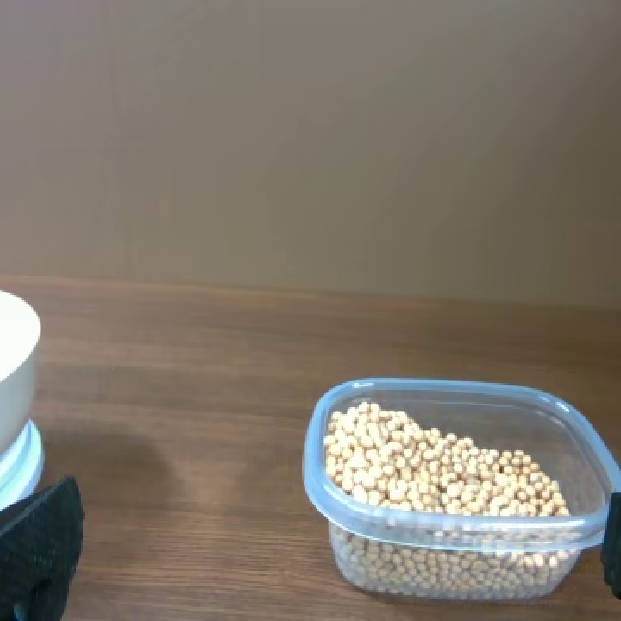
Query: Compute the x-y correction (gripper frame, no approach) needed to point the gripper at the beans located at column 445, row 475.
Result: 5.0 cm to the right and 14.0 cm down
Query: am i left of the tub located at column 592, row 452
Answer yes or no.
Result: yes
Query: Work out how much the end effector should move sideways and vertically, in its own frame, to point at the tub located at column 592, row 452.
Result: 12.8 cm to the right and 12.4 cm down
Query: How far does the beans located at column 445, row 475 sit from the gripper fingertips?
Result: 22.7 cm
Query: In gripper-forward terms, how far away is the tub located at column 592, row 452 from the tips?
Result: 17.1 cm
